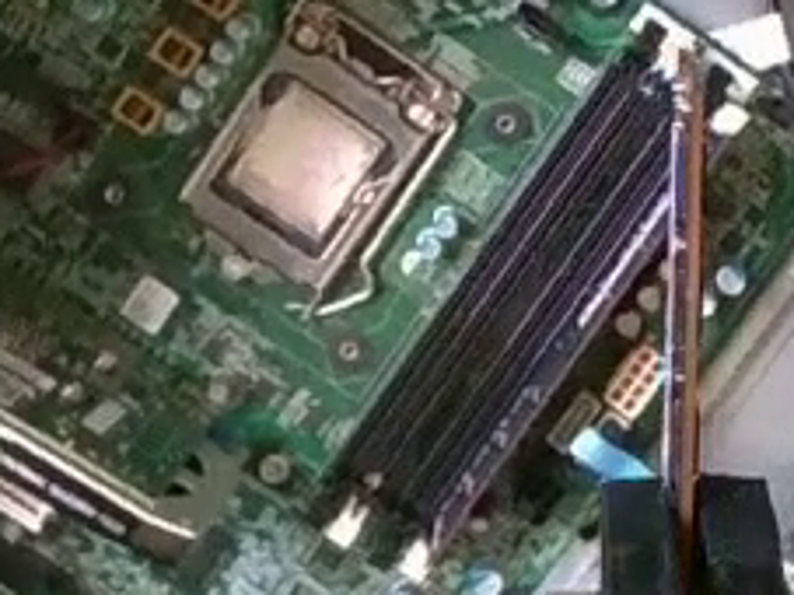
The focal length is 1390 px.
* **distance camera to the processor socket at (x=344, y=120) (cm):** 36
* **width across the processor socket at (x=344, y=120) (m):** 0.05
